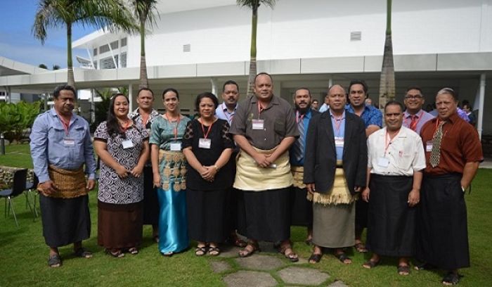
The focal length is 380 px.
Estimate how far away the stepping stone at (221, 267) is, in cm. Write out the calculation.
Edges: (211, 266), (230, 267)
True size ~ 18.0 cm
Apparent size = sqrt((230 - 211)**2 + (267 - 266)**2) = 19 px
Depth = focal length * true size / apparent size = 380 * 18.0 / 19 = 360.0 cm
